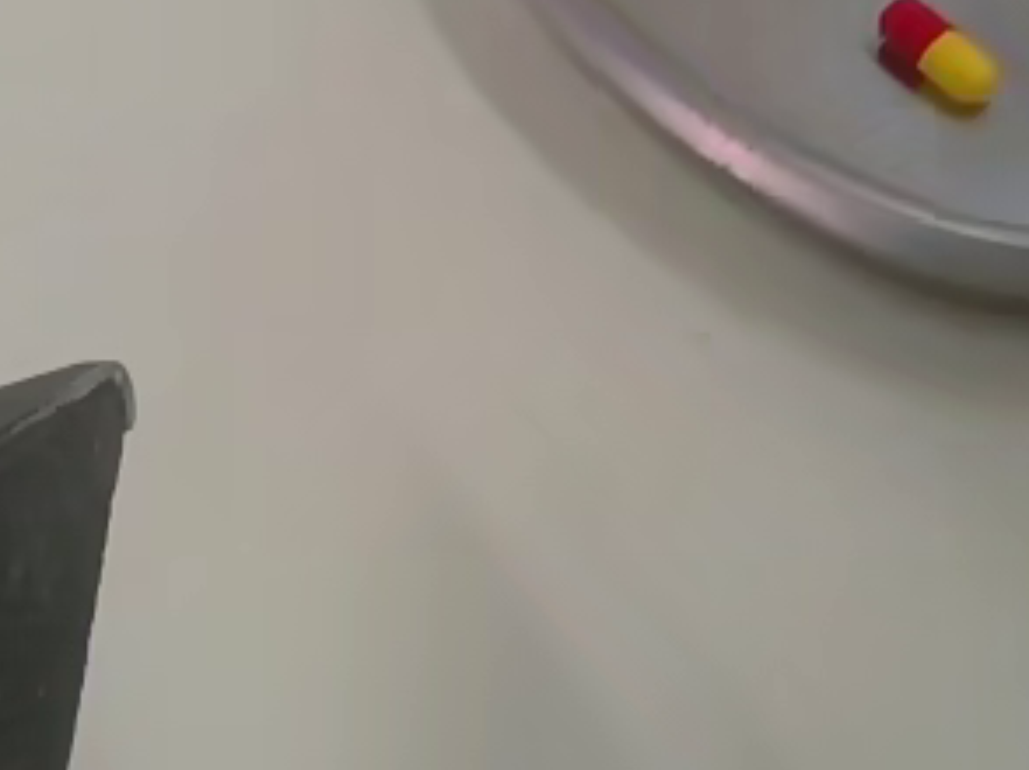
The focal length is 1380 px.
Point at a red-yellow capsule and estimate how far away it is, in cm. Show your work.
Position in the image: (918, 33)
Edge pixels: (882, 10), (989, 96)
Size in pixels = √((989 − 882)² + (96 − 10)²) = 137 px
Physical size ≈ 2.0 cm
Distance from the camera = focal length × physical size / size in pixels = 1380 × 2.0 / 137 = 20.1 cm
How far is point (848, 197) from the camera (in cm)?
16.7
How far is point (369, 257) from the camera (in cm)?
20.1
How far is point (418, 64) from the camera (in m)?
0.22
